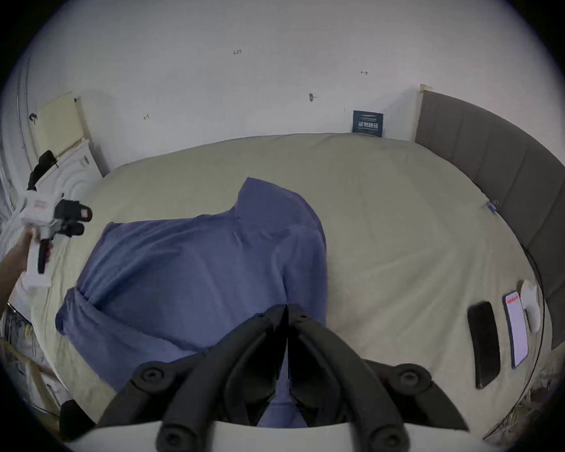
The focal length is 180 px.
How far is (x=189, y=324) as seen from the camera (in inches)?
7.25

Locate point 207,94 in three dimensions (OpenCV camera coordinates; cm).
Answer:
(-38.8, -67.6, 69.9)

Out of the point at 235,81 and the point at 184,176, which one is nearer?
the point at 184,176

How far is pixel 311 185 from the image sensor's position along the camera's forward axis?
415mm

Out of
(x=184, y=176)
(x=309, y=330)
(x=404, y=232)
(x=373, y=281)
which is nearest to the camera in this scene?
(x=309, y=330)

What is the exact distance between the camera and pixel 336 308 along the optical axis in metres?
0.211

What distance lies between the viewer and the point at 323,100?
72.4cm

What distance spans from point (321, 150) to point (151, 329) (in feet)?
2.181

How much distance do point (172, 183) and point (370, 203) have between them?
1.942 ft

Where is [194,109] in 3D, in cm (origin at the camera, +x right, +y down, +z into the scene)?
(-47.8, -62.9, 74.8)

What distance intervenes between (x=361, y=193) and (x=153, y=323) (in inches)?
18.20

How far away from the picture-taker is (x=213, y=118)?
79.5 centimetres

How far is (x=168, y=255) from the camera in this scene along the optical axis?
249 mm

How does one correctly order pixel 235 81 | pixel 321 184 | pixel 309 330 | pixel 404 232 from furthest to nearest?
pixel 235 81, pixel 321 184, pixel 404 232, pixel 309 330

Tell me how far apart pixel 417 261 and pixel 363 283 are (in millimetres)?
112

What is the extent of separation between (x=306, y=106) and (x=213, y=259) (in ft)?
2.786

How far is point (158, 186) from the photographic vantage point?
520 millimetres

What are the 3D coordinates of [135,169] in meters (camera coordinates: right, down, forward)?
(-0.856, -0.331, 0.768)

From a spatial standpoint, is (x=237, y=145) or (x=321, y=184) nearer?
(x=321, y=184)

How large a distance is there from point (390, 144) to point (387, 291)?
2.283ft

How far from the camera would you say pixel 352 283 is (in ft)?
0.764

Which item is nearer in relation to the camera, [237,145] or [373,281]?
[373,281]

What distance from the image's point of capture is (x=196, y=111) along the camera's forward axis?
2.489 feet
